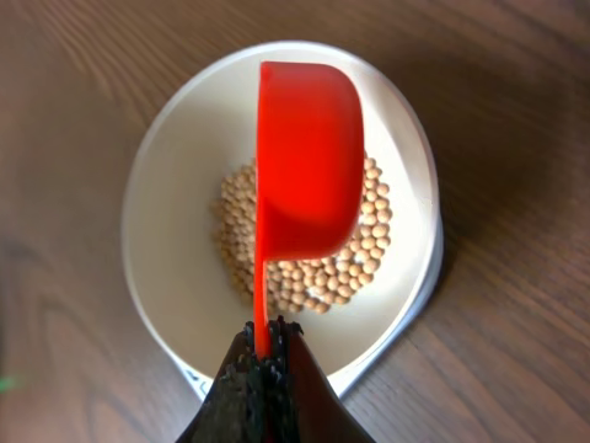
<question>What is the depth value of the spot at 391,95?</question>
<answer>16.7 centimetres.</answer>
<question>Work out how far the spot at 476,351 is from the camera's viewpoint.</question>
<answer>23.5 centimetres.</answer>
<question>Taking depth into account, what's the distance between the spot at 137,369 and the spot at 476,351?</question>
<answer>26.4 centimetres.</answer>
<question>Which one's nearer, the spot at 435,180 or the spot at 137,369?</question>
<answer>The spot at 435,180.</answer>
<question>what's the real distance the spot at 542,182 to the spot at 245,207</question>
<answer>17.1 centimetres.</answer>
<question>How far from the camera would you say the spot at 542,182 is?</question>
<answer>23.4 centimetres.</answer>
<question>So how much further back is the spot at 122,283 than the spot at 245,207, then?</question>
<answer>9.9 centimetres.</answer>
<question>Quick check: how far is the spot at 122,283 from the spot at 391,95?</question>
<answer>29.4 centimetres.</answer>
